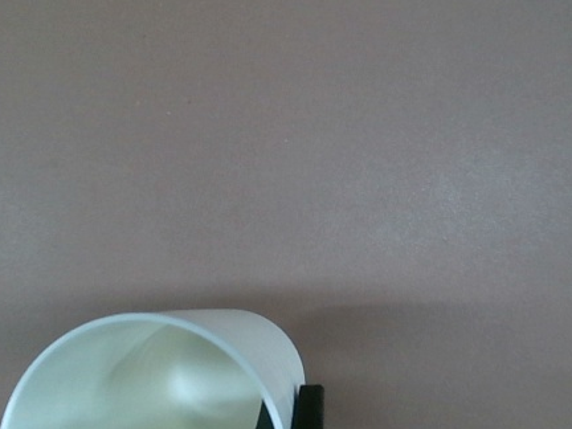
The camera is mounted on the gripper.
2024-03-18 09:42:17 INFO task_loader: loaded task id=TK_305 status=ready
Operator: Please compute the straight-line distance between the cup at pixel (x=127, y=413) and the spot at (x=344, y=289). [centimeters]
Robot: 10.9 centimeters
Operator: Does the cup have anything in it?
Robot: The part of the inside that shows looks empty.
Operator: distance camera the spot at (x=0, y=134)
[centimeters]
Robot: 27.3 centimeters
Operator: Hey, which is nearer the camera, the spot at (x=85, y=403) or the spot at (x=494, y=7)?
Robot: the spot at (x=85, y=403)
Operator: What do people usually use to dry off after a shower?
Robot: A towel
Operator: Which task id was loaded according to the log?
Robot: TK_305
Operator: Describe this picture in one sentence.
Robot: A whitish cup sits at the lower left against a plain grey-brown surface, with a dark gripper tip at its rim.
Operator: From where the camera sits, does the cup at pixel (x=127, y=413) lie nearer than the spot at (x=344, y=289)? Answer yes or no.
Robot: yes
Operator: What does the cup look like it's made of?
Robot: It looks like smooth plastic.
